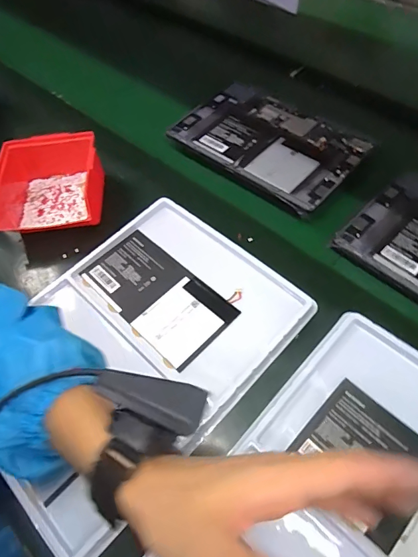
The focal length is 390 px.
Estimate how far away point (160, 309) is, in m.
0.438
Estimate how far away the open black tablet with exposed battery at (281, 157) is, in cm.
55.4
